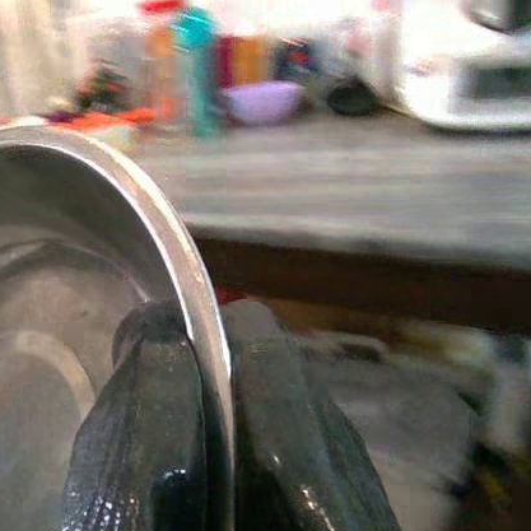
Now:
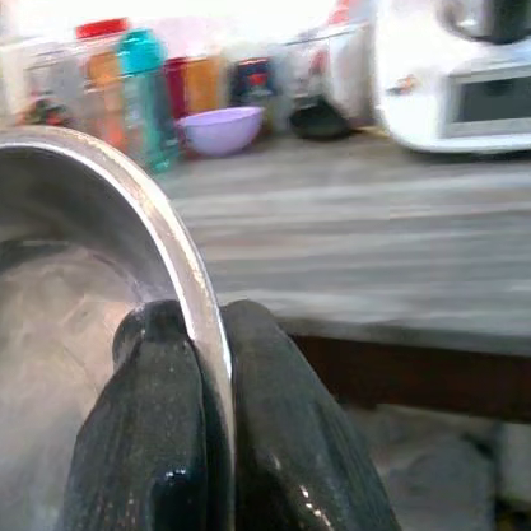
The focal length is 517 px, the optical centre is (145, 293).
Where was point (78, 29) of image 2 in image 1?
[140, 6]
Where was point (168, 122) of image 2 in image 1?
[215, 93]
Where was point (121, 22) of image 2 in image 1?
[178, 1]
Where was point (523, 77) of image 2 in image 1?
[528, 66]
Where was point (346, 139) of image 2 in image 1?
[375, 115]
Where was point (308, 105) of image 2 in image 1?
[343, 84]
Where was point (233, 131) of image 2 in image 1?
[274, 104]
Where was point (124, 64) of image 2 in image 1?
[178, 39]
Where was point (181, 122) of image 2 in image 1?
[227, 93]
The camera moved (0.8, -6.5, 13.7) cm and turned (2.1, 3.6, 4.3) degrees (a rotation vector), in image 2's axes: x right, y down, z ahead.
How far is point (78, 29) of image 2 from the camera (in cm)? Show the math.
Same point in image 1: (140, 6)
Lens distortion: small
Corrected for the turn = (140, 6) rotated by (-2.1, -3.6, -4.3) degrees = (87, 32)
Disparity in x = 87 − 78 = 9 px, too small to triangulate
Depth ≈ 96.4 cm
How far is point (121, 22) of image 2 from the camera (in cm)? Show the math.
Same point in image 1: (178, 1)
Lens distortion: small
Corrected for the turn = (178, 1) rotated by (-2.1, -3.6, -4.3) degrees = (124, 25)
Disparity in x = 124 − 121 = 3 px, too small to triangulate
Depth ≈ 96.1 cm
